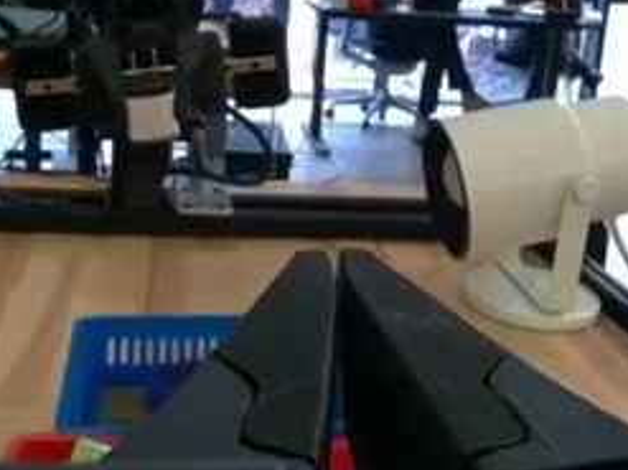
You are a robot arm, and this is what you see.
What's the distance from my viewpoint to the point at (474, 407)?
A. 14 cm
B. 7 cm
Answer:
B
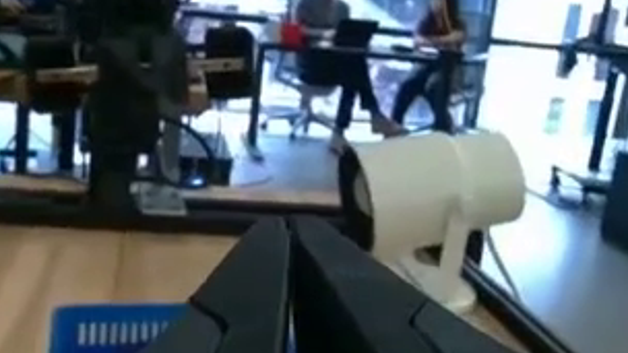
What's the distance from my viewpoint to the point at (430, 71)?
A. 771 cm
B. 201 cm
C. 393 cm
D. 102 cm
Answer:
C
